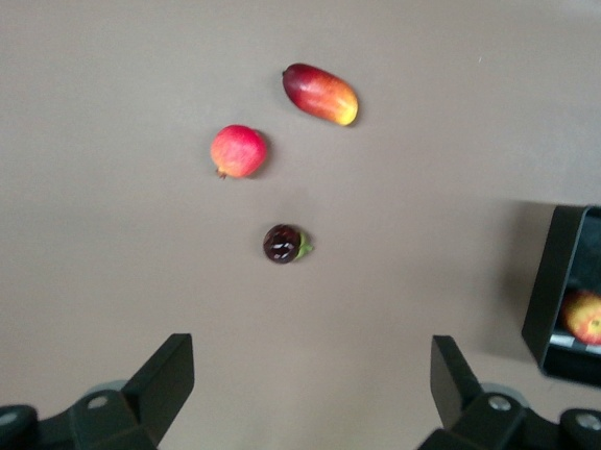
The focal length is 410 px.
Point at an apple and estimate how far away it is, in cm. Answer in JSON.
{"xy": [590, 317], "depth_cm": 56.4}
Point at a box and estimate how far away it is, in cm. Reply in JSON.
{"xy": [597, 244], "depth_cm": 61.3}
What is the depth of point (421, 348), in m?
0.658
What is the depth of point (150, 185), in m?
0.673
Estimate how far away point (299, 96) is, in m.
0.581
